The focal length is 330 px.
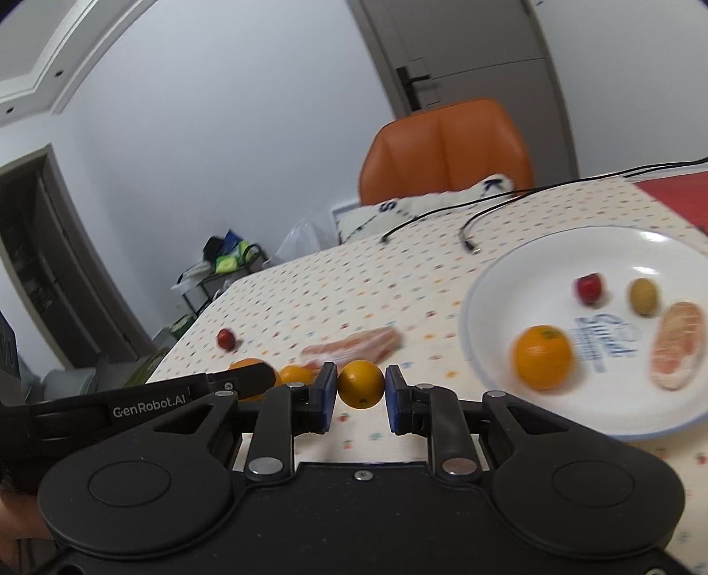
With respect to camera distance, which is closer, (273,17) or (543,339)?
(543,339)

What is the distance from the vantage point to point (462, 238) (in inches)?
15.36

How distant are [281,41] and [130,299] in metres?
2.236

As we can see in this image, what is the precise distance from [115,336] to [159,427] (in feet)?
10.444

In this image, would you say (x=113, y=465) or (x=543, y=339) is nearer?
(x=113, y=465)

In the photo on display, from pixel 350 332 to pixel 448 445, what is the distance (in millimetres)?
250

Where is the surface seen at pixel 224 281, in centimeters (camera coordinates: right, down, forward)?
(-86.6, -6.8, 193.0)

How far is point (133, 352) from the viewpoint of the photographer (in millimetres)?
2408

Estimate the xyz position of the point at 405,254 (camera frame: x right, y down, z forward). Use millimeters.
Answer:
(53, -49, 421)

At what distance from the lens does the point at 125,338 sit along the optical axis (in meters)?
2.359

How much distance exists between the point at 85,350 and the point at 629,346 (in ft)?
13.253

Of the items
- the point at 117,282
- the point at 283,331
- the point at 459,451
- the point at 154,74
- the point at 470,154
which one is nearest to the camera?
the point at 459,451

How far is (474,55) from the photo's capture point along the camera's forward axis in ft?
3.986

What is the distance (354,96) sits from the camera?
1.428 m

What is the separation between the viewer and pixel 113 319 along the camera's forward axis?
2261 millimetres

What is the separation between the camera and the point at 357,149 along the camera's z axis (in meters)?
1.573

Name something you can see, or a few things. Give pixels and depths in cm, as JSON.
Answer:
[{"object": "small yellow-orange citrus", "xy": [361, 383], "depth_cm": 12.4}, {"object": "white plate", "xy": [500, 283], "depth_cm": 23.6}]

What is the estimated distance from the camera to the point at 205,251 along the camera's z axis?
6.108 ft
